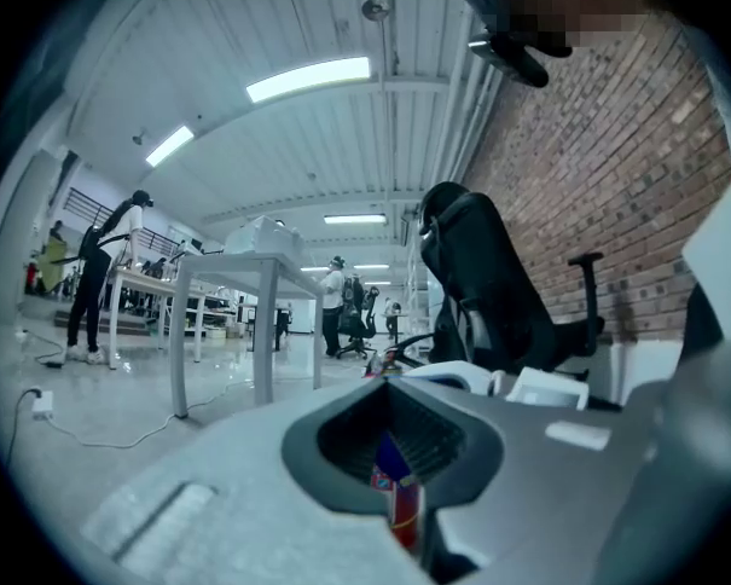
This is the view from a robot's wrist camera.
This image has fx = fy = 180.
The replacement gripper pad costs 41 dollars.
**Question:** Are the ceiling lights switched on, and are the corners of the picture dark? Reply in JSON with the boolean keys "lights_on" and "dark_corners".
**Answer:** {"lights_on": true, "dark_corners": true}

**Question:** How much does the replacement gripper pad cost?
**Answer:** The replacement gripper pad costs 41 dollars.

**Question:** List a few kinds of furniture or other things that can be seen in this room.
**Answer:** Tables, chairs, people, ceiling lights, cables

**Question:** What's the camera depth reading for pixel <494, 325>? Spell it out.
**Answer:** five hundred thirty-four millimetres

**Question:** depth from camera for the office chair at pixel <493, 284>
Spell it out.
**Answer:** five hundred nineteen millimetres

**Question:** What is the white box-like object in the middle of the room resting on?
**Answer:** It is resting on a white table.

